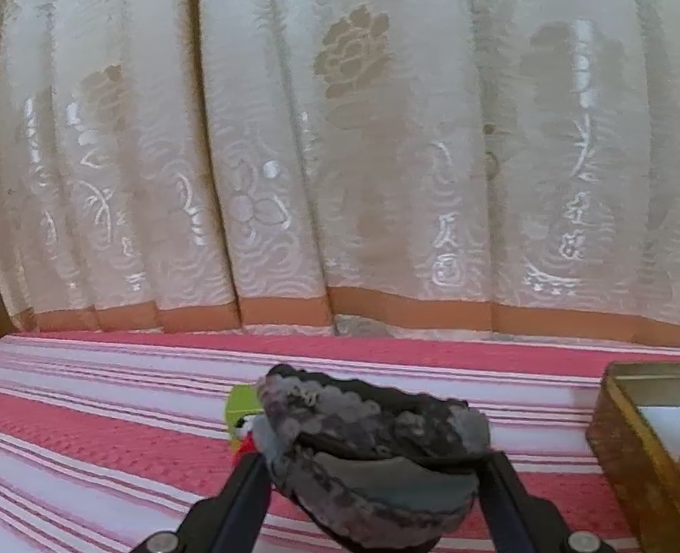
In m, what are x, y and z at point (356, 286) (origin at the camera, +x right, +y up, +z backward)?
(0.016, -0.010, -0.412)

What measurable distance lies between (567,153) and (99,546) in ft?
1.433

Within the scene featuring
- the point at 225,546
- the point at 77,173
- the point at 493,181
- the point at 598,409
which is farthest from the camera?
the point at 77,173

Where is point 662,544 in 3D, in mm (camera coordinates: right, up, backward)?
(151, -118, -124)

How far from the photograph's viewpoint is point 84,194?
15.57 inches

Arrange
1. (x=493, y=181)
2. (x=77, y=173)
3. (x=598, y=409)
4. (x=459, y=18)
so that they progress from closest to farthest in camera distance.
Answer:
(x=598, y=409) < (x=459, y=18) < (x=493, y=181) < (x=77, y=173)

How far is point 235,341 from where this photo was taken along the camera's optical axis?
0.406 metres

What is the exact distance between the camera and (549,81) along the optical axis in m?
0.302

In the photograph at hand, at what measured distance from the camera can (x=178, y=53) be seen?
324 millimetres

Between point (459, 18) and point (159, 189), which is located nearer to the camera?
point (459, 18)

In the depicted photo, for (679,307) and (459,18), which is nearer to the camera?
(459,18)

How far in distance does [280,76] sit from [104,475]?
32.9 centimetres

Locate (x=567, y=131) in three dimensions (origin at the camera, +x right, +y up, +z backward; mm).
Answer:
(188, 132, -311)

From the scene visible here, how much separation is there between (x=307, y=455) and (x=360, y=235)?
31.3 cm

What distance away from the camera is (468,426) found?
0.355 feet

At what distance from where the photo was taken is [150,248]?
40.1 centimetres

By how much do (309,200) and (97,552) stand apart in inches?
12.72

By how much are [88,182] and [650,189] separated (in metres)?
0.552

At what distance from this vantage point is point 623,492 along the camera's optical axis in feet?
0.567

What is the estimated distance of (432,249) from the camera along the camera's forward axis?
36.4 cm

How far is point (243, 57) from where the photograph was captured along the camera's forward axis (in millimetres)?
316

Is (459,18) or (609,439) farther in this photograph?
(459,18)

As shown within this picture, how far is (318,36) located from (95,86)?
0.777 feet
